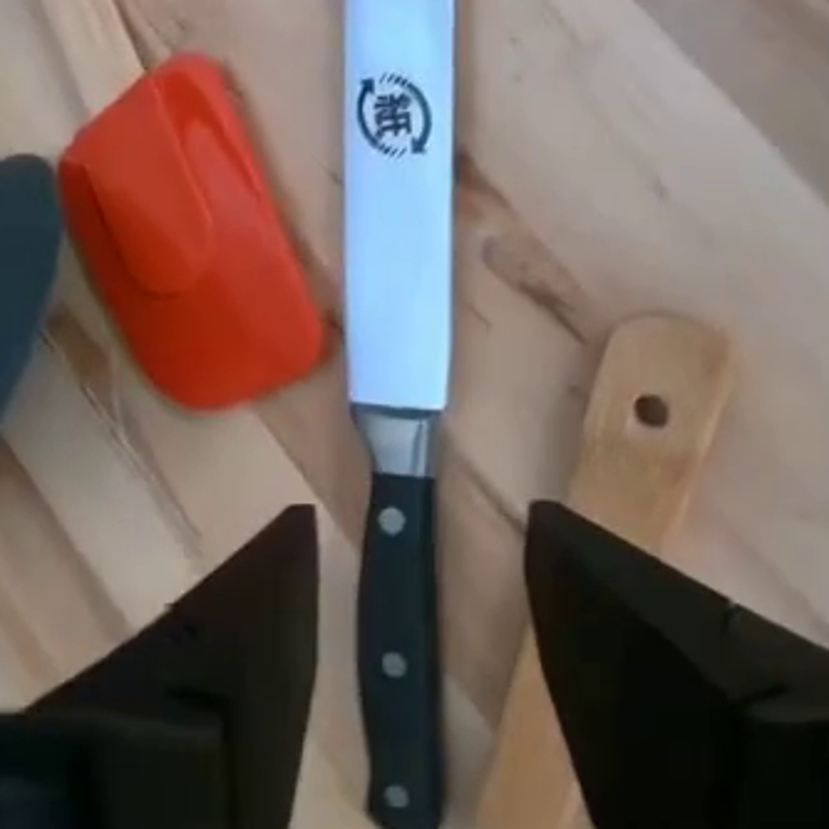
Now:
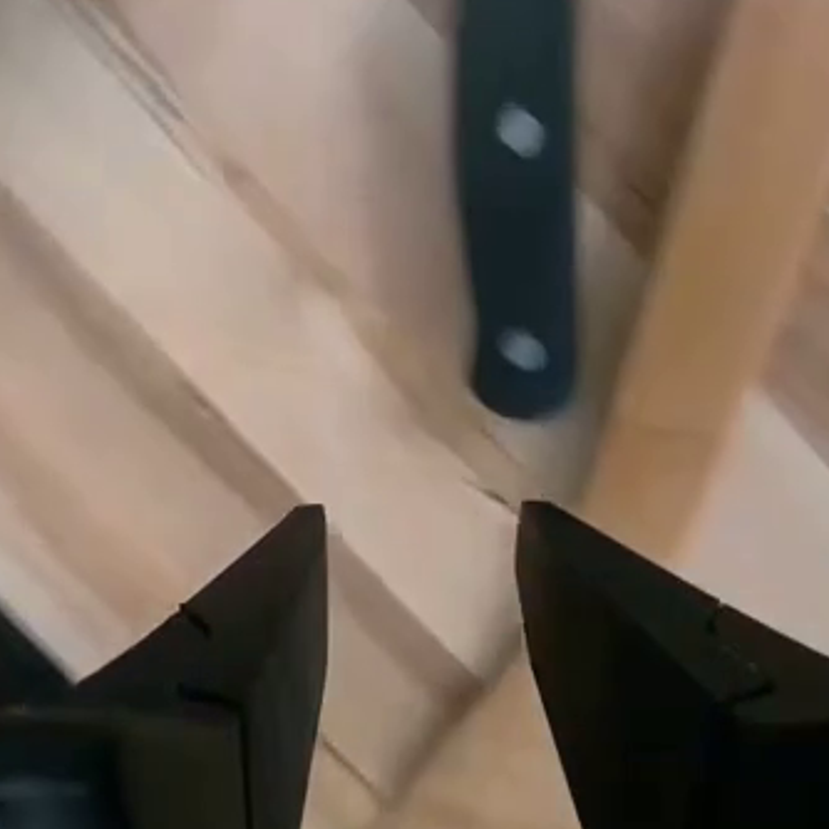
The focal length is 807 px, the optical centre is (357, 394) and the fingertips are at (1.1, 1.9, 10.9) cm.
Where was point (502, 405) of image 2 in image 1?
out of view
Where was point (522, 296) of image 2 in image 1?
[400, 764]
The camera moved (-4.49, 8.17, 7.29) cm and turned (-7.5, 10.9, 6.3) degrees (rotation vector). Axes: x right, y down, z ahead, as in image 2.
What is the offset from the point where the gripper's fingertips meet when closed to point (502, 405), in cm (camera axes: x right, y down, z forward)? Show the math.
Same point in image 1: out of view, so can't triangulate
Depth ≈ 15.6 cm
Right of the camera = (x - centre x) × depth / focal length = (502 - 357) × 15.6 / 807 = 2.8 cm
Down from the camera = (y - centre y) × depth / focal length = (405 - 394) × 15.6 / 807 = 0.2 cm
Offset = (right, down, depth) - fingertips = (2.8, 0.2, 15.6) - (1.1, 1.9, 10.9) = (1.7, -1.7, 4.7) cm
Between the fingers? no
